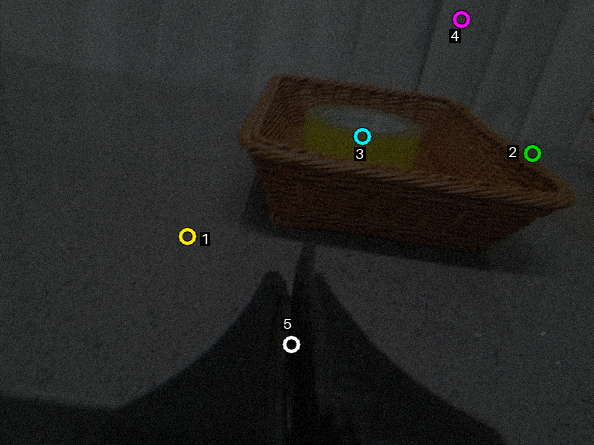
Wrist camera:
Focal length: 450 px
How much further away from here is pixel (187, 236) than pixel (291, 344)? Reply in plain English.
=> Along the optical axis, pixel (187, 236) lies beyond pixel (291, 344) by 8.2 inches.
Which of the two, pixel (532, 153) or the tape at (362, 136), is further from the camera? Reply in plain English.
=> Depth comparison of pixel (532, 153) and the tape at (362, 136): the farther is pixel (532, 153).
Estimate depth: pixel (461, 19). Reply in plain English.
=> Seen from the camera, pixel (461, 19) lies at a depth of 27.7 inches.
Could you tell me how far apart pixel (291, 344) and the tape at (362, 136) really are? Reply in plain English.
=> Measured in 3D, the distance from pixel (291, 344) to the tape at (362, 136) is 11.8 inches.
